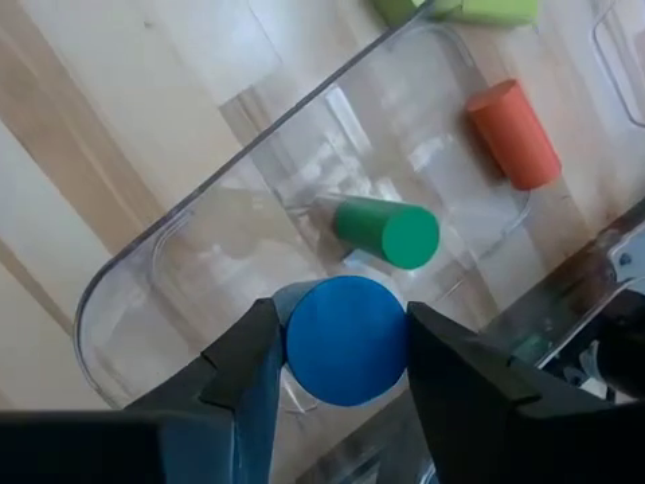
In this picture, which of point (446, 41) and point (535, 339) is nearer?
point (446, 41)

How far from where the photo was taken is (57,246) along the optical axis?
215 mm

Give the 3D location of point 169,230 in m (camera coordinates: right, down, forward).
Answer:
(-0.082, -0.006, 0.231)

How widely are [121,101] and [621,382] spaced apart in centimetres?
30.6

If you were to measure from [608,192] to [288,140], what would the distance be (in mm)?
238

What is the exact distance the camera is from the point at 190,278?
238 mm

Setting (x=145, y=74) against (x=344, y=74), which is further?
(x=344, y=74)

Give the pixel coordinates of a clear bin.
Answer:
[202,256]

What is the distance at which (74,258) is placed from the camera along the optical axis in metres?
0.22

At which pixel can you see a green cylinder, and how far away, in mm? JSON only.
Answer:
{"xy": [383, 230], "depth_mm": 198}

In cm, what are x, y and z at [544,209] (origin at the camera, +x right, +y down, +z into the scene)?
(15.3, -2.3, 30.7)

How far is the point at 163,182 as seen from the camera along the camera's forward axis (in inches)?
8.90

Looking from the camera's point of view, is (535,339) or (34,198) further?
(535,339)

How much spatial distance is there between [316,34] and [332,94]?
33 mm

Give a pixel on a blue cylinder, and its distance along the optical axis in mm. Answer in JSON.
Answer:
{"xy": [346, 335], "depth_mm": 97}

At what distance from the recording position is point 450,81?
267 mm

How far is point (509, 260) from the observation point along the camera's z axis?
305 mm

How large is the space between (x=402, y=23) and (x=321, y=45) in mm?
46

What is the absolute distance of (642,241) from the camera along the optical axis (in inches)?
11.96

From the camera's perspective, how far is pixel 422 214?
20.1 centimetres
